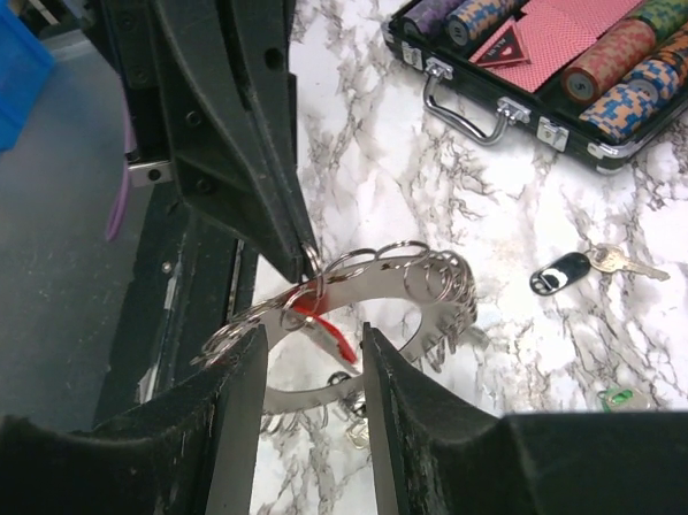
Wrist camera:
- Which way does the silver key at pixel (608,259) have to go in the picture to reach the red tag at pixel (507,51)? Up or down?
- Up
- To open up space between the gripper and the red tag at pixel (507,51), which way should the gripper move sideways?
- Left
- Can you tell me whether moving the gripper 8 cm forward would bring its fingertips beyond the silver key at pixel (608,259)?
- No
